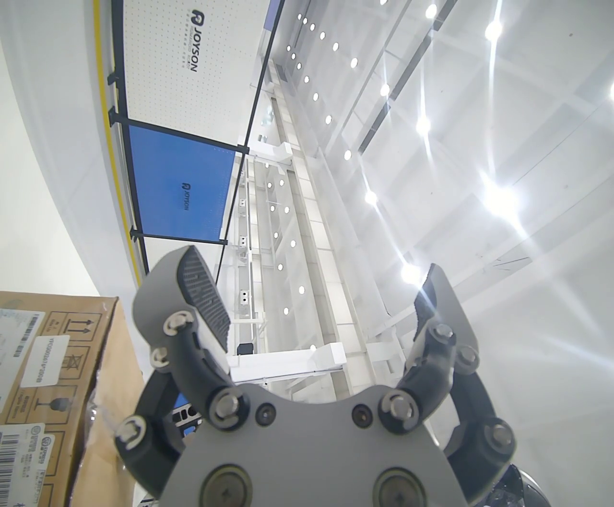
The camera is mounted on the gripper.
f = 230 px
- Which of these is closer to the viewer: the point at (93,163) or the box @ (100,345)?
(A) the box @ (100,345) (B) the point at (93,163)
- (A)
- How far back is the point at (119,174) relative to the point at (107,327), as seen by the camera?
(A) 1.9m (B) 0.6m (C) 1.1m
- (A)
- I'm wondering how far the box @ (100,345) is from the point at (119,174).
(A) 2.7m (B) 5.9m
- (A)
- From the camera's point of view, which is nearer: the point at (235,434) or the point at (223,125)?
(A) the point at (235,434) (B) the point at (223,125)
- (A)
- Estimate how far from the lens the point at (401,252) is.
(A) 2.2m (B) 4.6m (C) 3.2m
- (B)
